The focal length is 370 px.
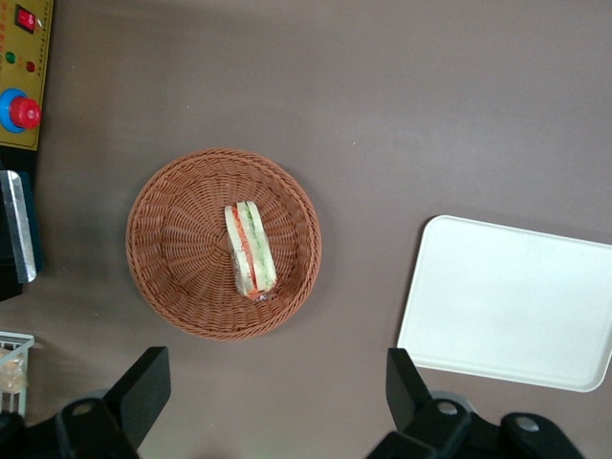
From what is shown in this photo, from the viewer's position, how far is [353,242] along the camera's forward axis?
611 mm

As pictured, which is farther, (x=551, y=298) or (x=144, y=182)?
(x=551, y=298)

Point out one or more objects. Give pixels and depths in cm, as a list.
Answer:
- sandwich (251, 249): 51.6 cm
- basket (167, 277): 59.8 cm
- tray (516, 301): 62.9 cm

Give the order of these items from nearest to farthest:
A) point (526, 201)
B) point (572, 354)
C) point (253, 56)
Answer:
point (253, 56) < point (526, 201) < point (572, 354)

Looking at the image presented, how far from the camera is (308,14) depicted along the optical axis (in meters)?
0.556

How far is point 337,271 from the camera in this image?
61.8 cm

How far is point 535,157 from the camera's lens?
59.5 centimetres

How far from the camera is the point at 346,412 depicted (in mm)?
657

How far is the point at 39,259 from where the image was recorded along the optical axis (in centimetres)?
55.6

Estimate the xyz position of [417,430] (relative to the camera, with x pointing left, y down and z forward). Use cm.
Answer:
(-2.8, 5.0, 9.4)

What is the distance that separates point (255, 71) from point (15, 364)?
607 mm

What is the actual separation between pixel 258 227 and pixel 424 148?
0.290 metres

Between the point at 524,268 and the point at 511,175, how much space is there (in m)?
0.158

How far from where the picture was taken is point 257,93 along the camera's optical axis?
57.2 cm

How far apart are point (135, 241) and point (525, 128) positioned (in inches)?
24.87

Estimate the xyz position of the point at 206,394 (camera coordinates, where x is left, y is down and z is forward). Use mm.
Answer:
(180, 280, 647)

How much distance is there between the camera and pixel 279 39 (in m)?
0.561

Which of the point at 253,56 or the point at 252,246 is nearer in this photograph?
the point at 252,246
